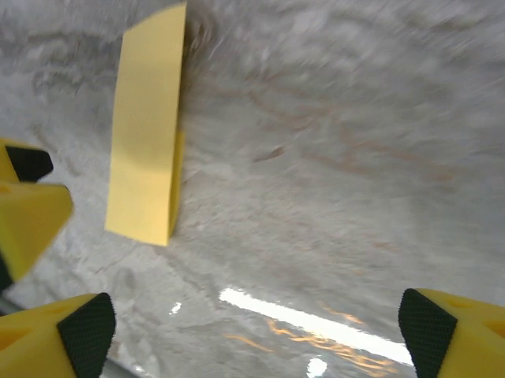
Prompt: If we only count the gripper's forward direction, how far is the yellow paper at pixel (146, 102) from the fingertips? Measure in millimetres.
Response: 213

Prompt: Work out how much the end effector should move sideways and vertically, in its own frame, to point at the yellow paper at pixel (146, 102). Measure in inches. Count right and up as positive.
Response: -3.8, 1.0

